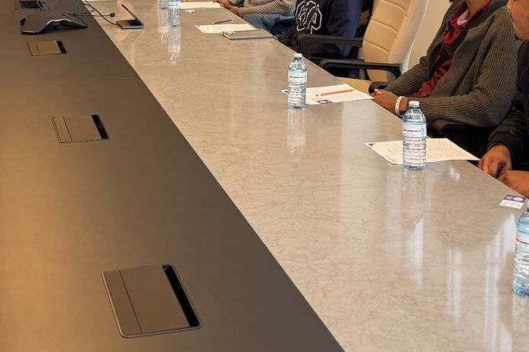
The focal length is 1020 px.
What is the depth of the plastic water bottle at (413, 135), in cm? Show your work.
Opposite edges: (414, 101), (414, 170)
Physical size ~ 16.6 cm
Apparent size = 170 - 101 = 69 px
Distance = focal length * physical size / apparent size = 1020 * 16.6 / 69 = 245.4 cm
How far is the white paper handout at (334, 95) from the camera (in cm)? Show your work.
Opposite edges: (306, 101), (370, 96)
Physical size ~ 20.3 cm
Apparent size = sqrt((370 - 306)**2 + (101 - 96)**2) = 64 px
Distance = focal length * physical size / apparent size = 1020 * 20.3 / 64 = 323.5 cm
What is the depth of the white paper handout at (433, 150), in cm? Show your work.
Opposite edges: (366, 144), (477, 158)
Physical size ~ 28.6 cm
Apparent size = sqrt((477 - 366)**2 + (158 - 144)**2) = 112 px
Distance = focal length * physical size / apparent size = 1020 * 28.6 / 112 = 260.5 cm
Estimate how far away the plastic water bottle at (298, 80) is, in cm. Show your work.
Opposite edges: (297, 53), (296, 108)
Physical size ~ 16.7 cm
Apparent size = sqrt((297 - 296)**2 + (108 - 53)**2) = 55 px
Distance = focal length * physical size / apparent size = 1020 * 16.7 / 55 = 309.7 cm
